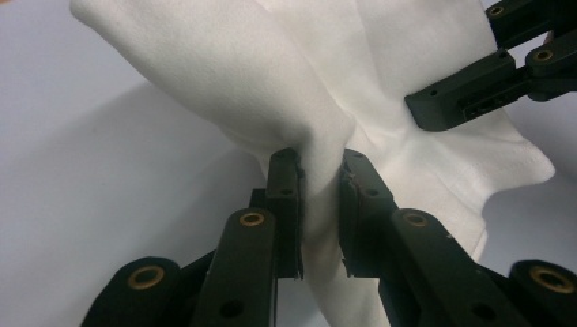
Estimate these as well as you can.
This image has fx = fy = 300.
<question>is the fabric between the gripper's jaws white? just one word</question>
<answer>yes</answer>
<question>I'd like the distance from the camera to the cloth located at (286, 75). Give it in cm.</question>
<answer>9.0</answer>
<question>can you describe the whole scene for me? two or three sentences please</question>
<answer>a piece of white fabric is bunched up between the two dark jaws of a gripper at the bottom of the view. another dark gripper reaches in from the right and is at the fabric too. behind it all is a plain, pale surface with a soft shadow on the left.</answer>
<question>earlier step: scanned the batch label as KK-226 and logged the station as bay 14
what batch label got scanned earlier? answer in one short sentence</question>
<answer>the batch label was KK-226.</answer>
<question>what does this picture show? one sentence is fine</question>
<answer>it shows dark robot grippers handling a soft piece of material over a pale surface.</answer>
